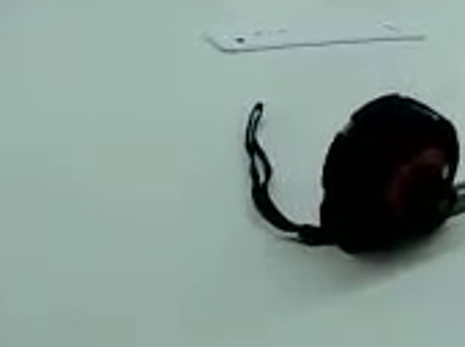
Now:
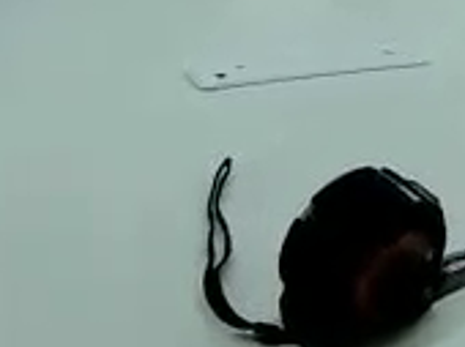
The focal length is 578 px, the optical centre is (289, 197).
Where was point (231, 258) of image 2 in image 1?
[272, 177]
